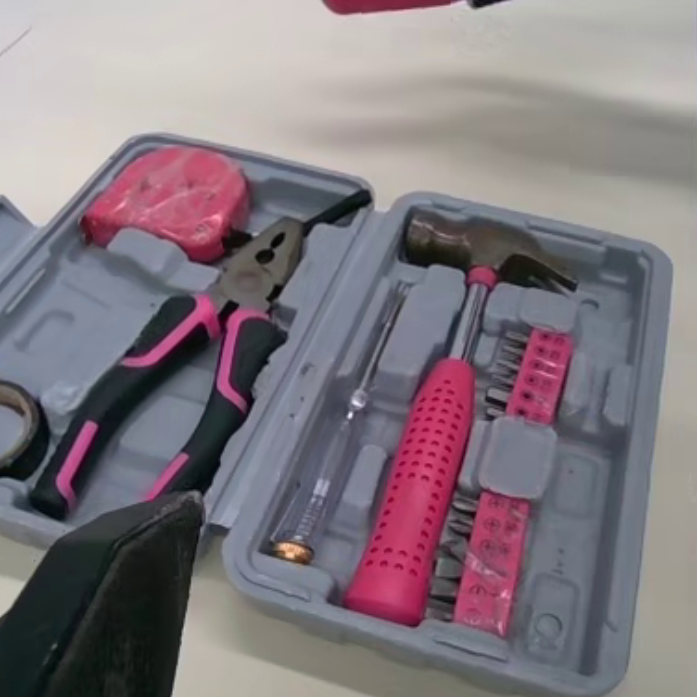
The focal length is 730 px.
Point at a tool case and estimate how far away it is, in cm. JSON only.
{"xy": [63, 303], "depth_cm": 28.1}
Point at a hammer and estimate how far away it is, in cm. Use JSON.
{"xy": [388, 590], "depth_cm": 20.6}
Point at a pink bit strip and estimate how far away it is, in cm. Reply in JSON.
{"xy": [202, 314], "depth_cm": 26.5}
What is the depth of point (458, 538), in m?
0.227
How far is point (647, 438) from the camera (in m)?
0.246
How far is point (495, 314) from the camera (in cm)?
27.7
